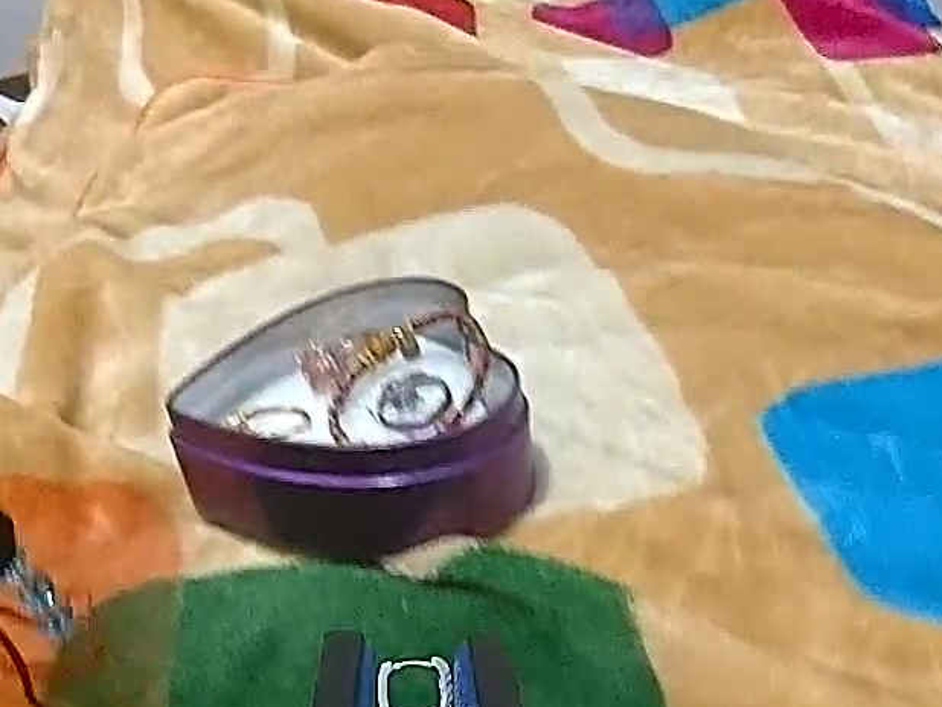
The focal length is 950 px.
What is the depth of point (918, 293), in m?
0.283
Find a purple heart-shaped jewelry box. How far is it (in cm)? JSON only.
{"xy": [413, 445], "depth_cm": 22.7}
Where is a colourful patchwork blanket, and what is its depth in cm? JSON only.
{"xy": [887, 576], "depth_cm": 20.3}
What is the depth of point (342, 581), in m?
0.241
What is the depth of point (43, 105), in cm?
67.6
